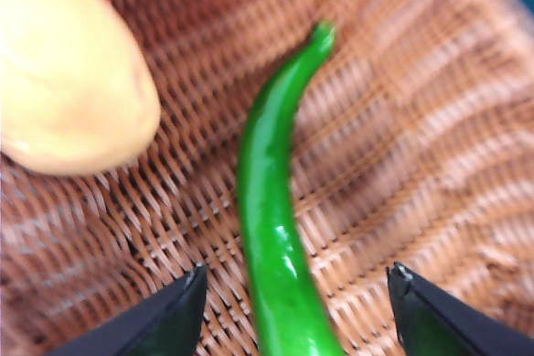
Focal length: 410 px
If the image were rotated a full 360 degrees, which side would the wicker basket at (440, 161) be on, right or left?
Right.
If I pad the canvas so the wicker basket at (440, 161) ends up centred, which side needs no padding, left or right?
Left.
